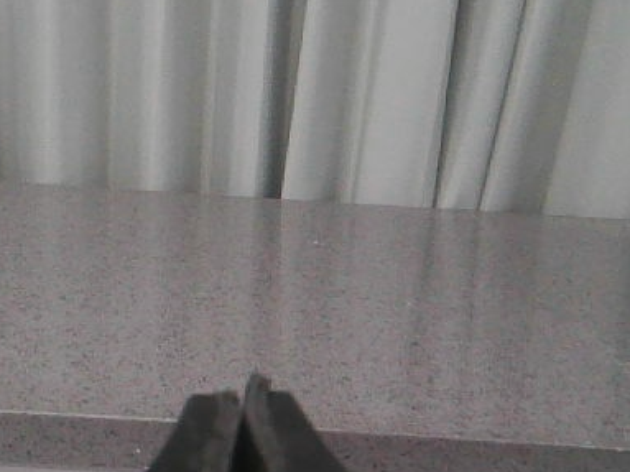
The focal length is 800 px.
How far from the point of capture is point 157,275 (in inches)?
31.86

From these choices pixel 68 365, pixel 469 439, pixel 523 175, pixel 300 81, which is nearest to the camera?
pixel 469 439

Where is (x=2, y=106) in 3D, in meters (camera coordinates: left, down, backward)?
(0.447, -0.187, -1.129)

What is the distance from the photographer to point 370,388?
2.013ft

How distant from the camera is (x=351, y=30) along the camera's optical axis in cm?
112.8

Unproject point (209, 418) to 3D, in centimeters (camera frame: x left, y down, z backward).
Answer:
(1.5, 2.6, -11.1)

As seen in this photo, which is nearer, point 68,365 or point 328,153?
point 68,365

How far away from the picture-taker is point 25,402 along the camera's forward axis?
54.5cm

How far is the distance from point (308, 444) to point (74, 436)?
479 millimetres

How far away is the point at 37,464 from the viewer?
545mm

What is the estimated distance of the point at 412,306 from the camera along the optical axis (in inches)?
30.97

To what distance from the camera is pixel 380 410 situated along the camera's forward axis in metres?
0.584

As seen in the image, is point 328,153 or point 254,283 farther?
point 328,153

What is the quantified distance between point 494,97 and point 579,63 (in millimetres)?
137

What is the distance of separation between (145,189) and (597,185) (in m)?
0.654

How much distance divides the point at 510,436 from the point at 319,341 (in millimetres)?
185

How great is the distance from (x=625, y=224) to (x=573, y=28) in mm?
277

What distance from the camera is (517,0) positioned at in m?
1.109

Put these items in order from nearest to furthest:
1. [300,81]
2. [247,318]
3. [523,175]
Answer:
[247,318] → [300,81] → [523,175]

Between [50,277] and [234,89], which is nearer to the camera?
[50,277]

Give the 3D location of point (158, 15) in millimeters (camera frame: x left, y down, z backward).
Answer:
(208, -293, -1067)

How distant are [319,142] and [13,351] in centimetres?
63.5

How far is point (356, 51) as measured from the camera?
114.1 centimetres
